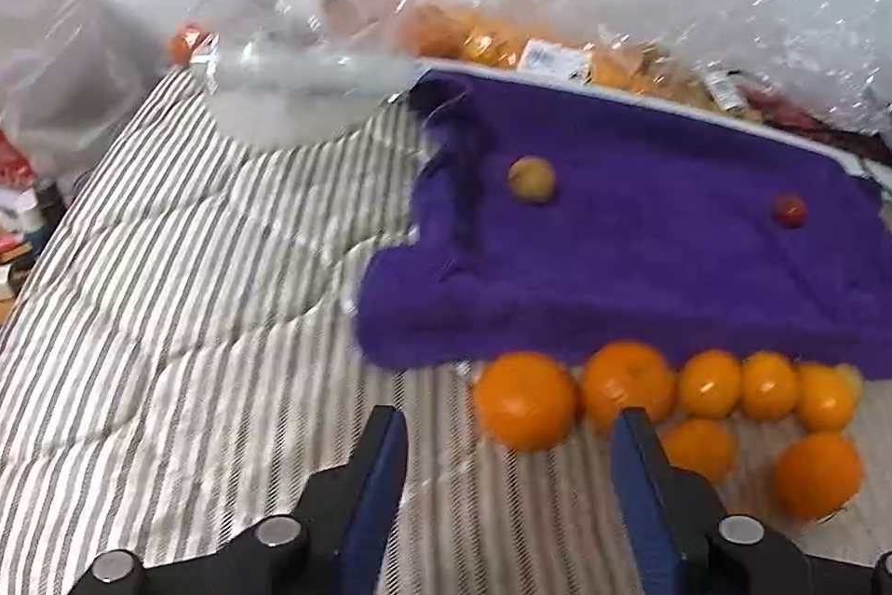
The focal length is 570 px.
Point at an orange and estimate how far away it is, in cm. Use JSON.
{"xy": [525, 396], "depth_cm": 21.8}
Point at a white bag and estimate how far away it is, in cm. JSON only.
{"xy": [39, 73], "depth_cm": 33.1}
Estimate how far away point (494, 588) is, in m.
0.184
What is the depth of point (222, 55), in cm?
26.1
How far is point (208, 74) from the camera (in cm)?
25.9
